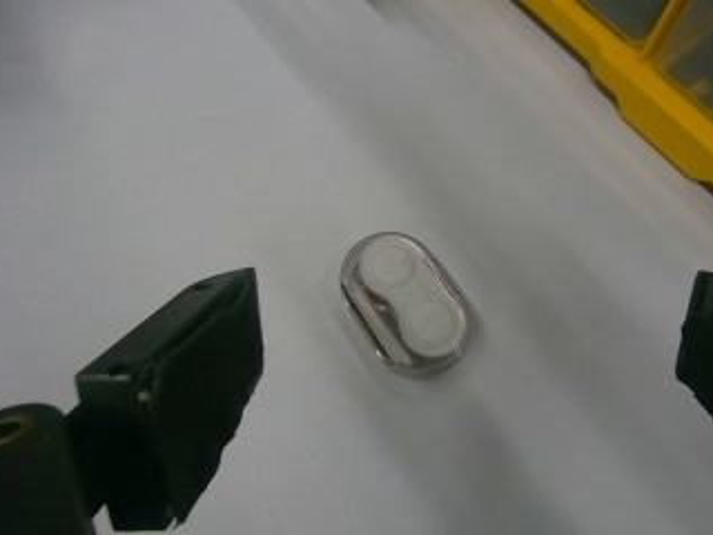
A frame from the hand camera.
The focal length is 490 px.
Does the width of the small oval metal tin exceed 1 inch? yes
